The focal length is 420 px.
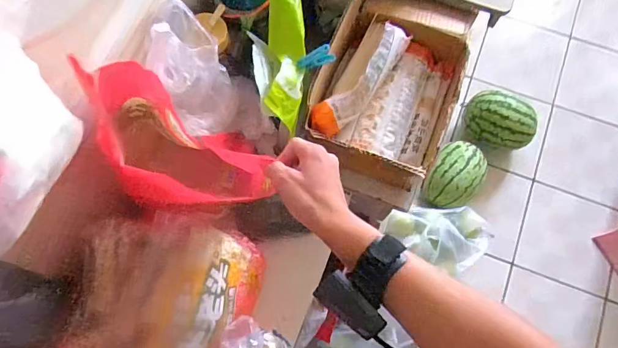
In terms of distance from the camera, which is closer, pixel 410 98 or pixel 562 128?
pixel 410 98

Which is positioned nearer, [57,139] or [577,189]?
[57,139]

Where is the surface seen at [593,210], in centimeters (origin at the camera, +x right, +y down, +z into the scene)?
(85.7, 11.0, 128.1)

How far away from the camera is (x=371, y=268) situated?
41.1 cm

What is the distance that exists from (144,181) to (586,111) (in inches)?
55.49

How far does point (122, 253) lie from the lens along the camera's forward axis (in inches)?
22.97

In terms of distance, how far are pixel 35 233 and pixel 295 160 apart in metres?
0.31

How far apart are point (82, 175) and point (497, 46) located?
137.6 cm

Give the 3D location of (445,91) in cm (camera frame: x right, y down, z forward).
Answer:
(24.7, -14.9, 77.2)

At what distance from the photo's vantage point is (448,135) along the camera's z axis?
4.611 ft

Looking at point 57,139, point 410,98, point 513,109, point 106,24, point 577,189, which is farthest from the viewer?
point 577,189

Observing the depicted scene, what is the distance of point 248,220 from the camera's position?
758 mm

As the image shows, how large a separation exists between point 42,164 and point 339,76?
61.4 cm

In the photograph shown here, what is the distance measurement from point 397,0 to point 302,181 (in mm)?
474

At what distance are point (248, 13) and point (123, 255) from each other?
395 millimetres

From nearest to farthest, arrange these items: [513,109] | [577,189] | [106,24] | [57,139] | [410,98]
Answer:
1. [57,139]
2. [106,24]
3. [410,98]
4. [513,109]
5. [577,189]

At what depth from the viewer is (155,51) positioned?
50.9cm

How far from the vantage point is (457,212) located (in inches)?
48.57

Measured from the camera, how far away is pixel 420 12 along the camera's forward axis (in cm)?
75.8

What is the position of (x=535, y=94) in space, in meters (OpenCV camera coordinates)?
(0.746, -0.263, 1.397)

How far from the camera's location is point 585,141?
4.489 feet

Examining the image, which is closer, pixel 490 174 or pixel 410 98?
pixel 410 98

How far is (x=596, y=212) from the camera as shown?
1278 mm
